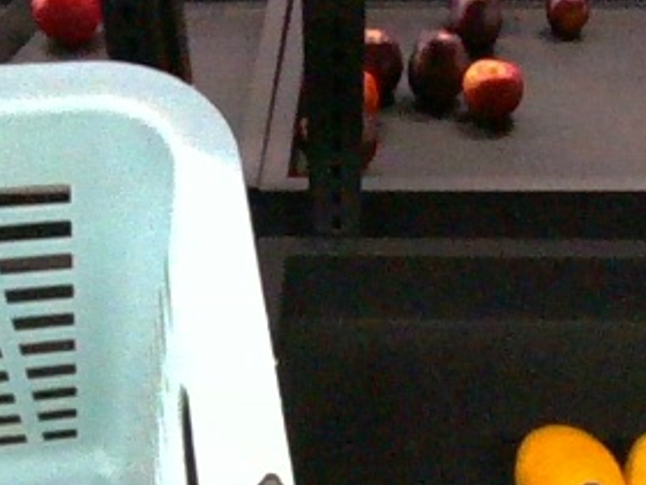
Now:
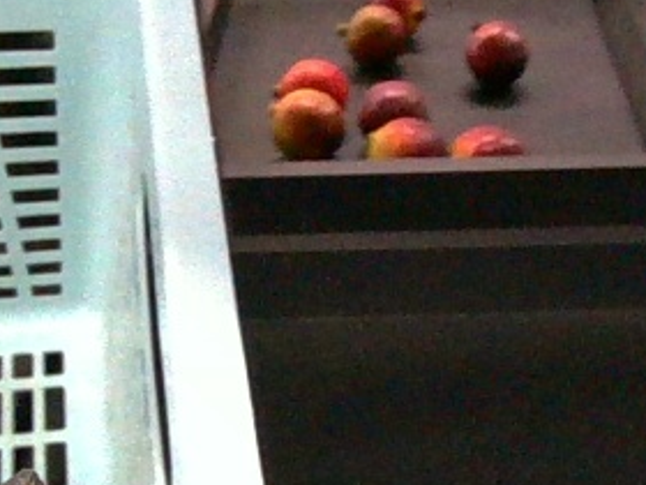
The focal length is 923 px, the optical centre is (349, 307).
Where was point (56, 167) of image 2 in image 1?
[71, 319]
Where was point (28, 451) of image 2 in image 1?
out of view
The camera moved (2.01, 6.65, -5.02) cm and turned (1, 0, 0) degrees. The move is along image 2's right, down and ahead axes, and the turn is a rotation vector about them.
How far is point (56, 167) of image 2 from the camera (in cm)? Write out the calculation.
Match in image 1: (71, 319)
Lens distortion: small
Corrected for the turn = (71, 319) rotated by (-1, 0, 0) degrees = (71, 335)
Shift in y = 335 - 167 = 168 px
Pixels from centre = 335 - 307 = 28 px
Depth = (focal length * move down - pixels from centre * move ahead) / shift = (923 * 6.65 - 28 * (-5.02)) / 168 = (6137.95 - (-140.56)) / 168 = 6278.51 / 168 = 37.4 cm
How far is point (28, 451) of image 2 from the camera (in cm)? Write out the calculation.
Match in image 1: out of view, so can't triangulate
Estimated depth ~ 39.3 cm
